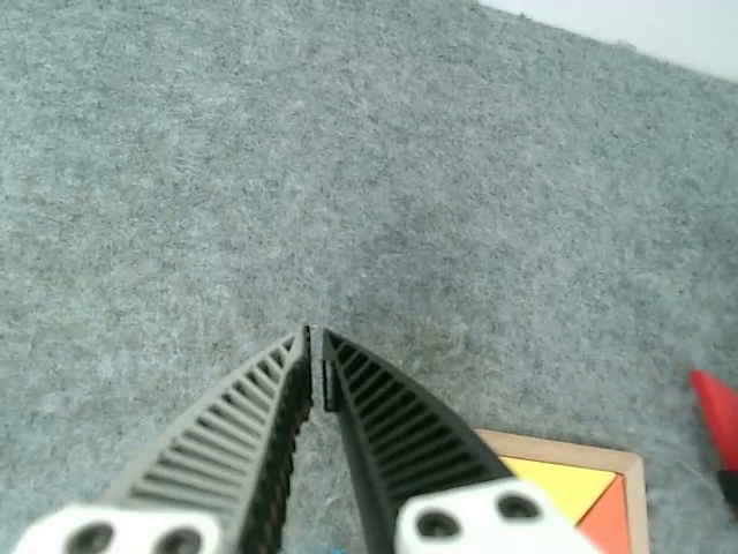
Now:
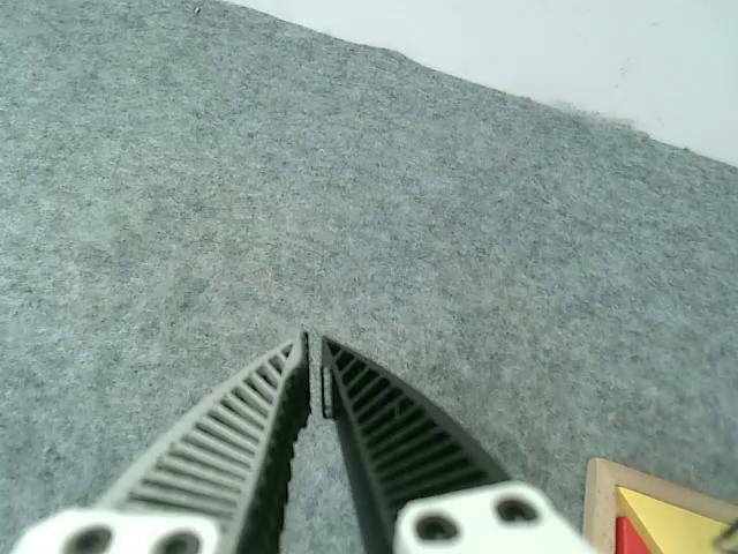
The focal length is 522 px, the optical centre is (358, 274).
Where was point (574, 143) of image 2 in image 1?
[389, 26]
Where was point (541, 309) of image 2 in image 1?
[346, 253]
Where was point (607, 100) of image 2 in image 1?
out of view
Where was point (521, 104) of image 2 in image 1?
out of view
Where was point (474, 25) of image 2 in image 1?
out of view
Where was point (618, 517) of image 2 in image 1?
hidden
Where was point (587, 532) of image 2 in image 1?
hidden
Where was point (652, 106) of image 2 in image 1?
out of view
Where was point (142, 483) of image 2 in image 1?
on the gripper
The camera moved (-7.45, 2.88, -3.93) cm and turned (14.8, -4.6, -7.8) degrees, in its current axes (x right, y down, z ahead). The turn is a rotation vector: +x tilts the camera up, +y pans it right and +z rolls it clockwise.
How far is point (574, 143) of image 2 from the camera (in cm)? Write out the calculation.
Match in image 1: (389, 26)
Lens distortion: small
With the camera's turn undone = (389, 26) rotated by (-14.8, 4.6, 7.8) degrees = (450, 183)
Disparity in x = 450 − 574 = -124 px
Pixels from centre = 450 − 358 = 92 px
Depth = (focal length × move right − pixels from centre × move ahead) ÷ disparity = (522 × (-7.45) − 92 × (-3.93)) ÷ (-124) = (-3888.9 − (-361.56)) ÷ (-124) = -3527.34 ÷ (-124) = 28.4 cm
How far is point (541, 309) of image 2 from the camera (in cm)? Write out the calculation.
Match in image 1: (346, 253)
Lens distortion: small
With the camera's turn undone = (346, 253) rotated by (-14.8, 4.6, 7.8) degrees = (382, 391)
Disparity in x = 382 − 541 = -159 px
Pixels from centre = 382 − 358 = 24 px
Depth = (focal length × move right − pixels from centre × move ahead) ÷ disparity = (522 × (-7.45) − 24 × (-3.93)) ÷ (-159) = (-3888.9 − (-94.32)) ÷ (-159) = -3794.58 ÷ (-159) = 23.9 cm
